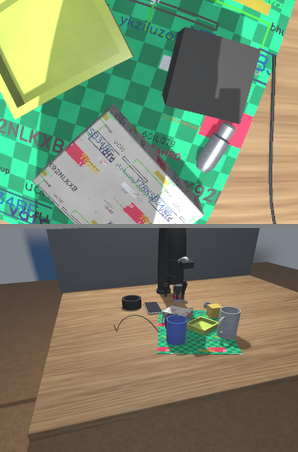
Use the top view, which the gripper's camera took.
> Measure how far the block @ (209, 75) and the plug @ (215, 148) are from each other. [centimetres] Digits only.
7.2
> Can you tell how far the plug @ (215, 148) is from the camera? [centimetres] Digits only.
24.4
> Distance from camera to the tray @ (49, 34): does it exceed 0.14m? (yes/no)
yes
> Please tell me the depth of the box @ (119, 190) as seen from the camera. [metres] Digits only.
0.233
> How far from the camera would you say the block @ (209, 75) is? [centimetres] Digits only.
19.7
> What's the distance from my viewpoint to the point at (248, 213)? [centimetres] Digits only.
27.6
